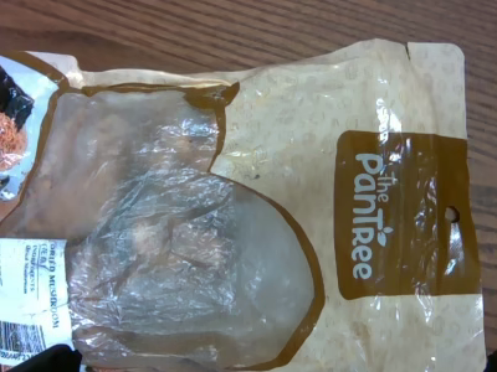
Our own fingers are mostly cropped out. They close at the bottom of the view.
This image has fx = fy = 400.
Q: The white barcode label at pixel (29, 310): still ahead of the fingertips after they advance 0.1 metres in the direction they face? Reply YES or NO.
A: NO
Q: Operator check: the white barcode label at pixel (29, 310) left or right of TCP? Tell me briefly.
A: My answer: left.
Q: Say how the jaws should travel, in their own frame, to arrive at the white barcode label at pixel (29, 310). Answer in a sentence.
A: Shift 0.099 metres left, 0.022 metres down and 0.050 metres forward.
